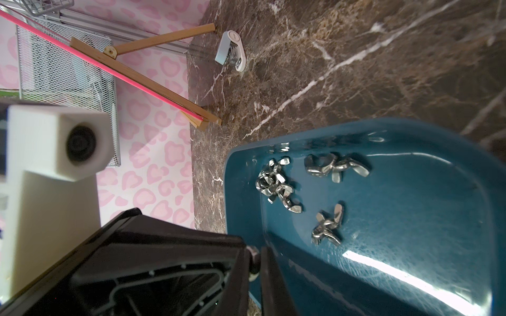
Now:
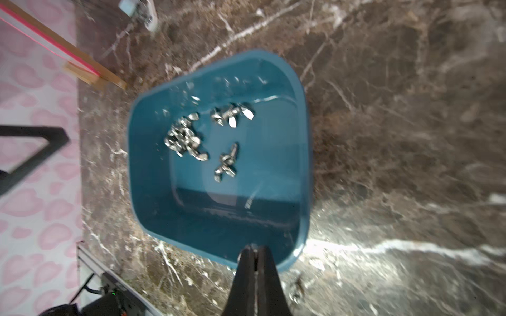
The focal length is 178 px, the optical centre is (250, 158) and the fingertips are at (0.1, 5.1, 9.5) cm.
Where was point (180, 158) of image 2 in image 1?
[271, 205]
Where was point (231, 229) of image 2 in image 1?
[331, 310]
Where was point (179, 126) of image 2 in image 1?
[269, 169]
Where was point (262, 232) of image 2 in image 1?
out of view
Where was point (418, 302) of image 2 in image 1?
out of view
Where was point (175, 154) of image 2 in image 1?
[266, 200]
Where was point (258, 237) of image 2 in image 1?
out of view
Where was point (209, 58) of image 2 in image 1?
[301, 94]
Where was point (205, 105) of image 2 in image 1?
[298, 152]
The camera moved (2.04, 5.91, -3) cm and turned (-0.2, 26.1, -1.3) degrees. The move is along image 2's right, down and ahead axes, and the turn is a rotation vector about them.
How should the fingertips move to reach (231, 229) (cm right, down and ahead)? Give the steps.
Match in image 1: (331, 310)
Lens distortion: small
Without the rotation = (331, 310) rotated by (0.2, -26.1, 1.3) degrees = (242, 297)
Shift in y = 297 - 229 = 68 px
Pixels from centre = 297 - 158 = 139 px
Depth = (focal length * move down - pixels from centre * move ahead) / shift = (178 * 5.91 - 139 * (-3)) / 68 = (1051.98 - (-417)) / 68 = 1468.98 / 68 = 21.6 cm
Right of the camera ~ -2.3 cm
Down from the camera ~ 8.1 cm
Offset = (right, down, depth) - fingertips = (-2.3, 8.1, 21.6) - (0.1, 5.1, 9.5) = (-2.4, 3.0, 12.1) cm
Between the fingers? no
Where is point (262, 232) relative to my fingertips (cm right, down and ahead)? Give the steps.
Match in image 1: out of view, so can't triangulate
Estimated depth ~ 19.6 cm
Right of the camera ~ 1.3 cm
Down from the camera ~ 7.6 cm
Offset = (right, down, depth) - fingertips = (1.3, 7.6, 19.6) - (0.1, 5.1, 9.5) = (1.2, 2.5, 10.1) cm
Between the fingers? no
